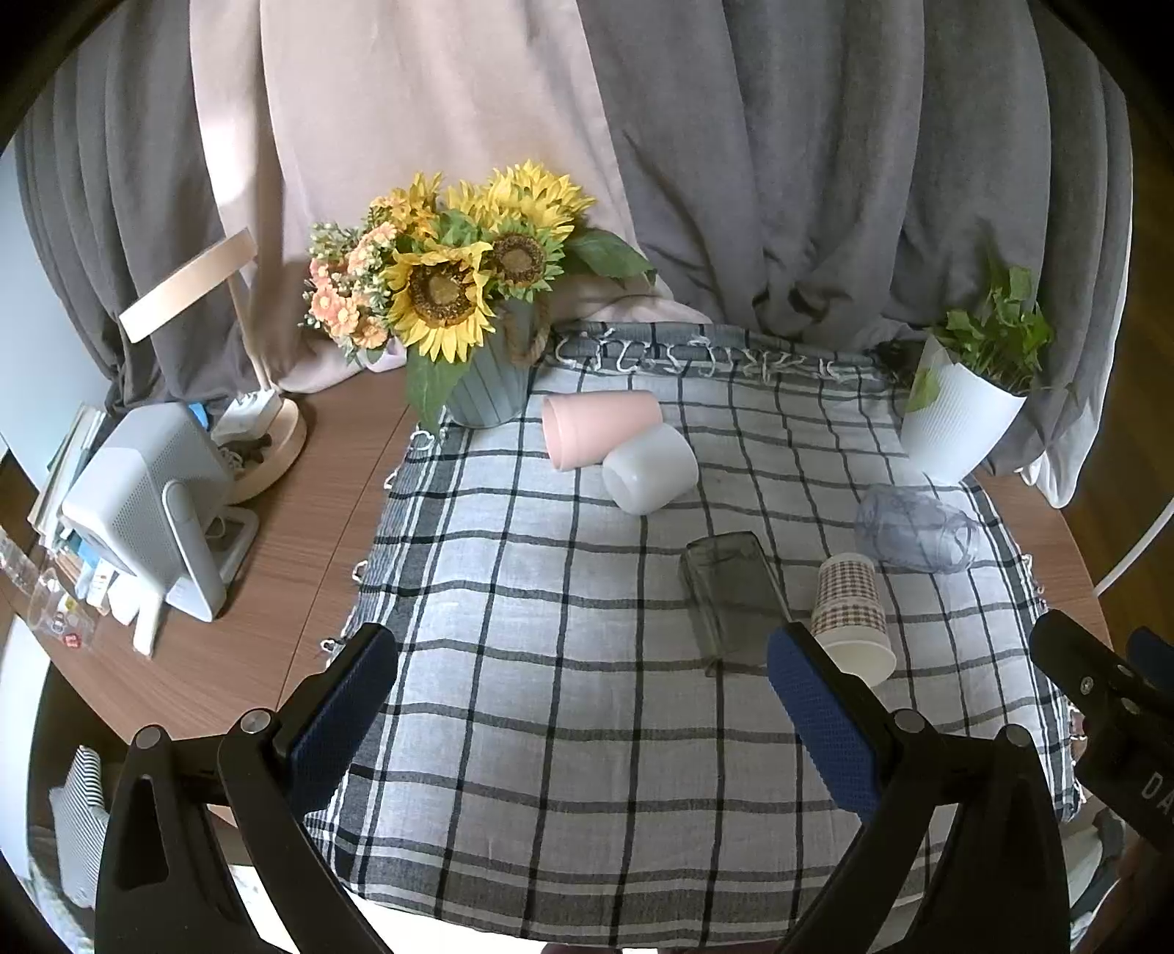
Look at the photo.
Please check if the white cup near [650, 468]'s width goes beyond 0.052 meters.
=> yes
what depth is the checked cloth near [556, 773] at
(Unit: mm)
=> 267 millimeters from the camera.
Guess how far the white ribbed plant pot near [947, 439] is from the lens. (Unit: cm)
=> Somewhere near 38 centimeters.
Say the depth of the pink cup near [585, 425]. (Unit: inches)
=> Maybe 16 inches.
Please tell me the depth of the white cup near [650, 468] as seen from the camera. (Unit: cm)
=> Estimated at 37 centimeters.
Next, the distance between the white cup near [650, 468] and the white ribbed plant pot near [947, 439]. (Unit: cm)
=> Looks like 36 centimeters.
